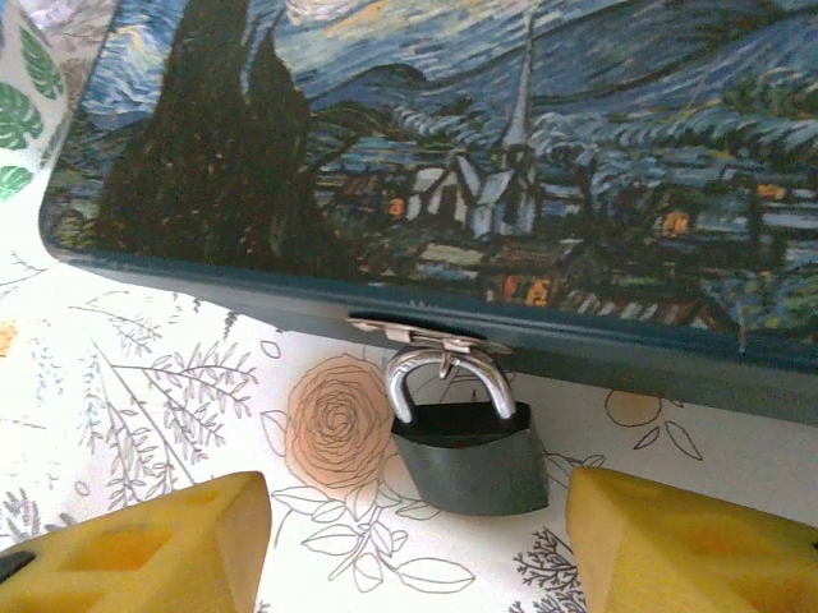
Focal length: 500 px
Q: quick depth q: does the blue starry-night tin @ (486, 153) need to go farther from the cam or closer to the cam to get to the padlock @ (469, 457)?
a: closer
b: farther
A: b
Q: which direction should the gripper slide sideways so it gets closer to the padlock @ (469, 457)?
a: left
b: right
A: b
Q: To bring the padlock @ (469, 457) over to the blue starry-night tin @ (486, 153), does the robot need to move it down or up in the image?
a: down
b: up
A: b
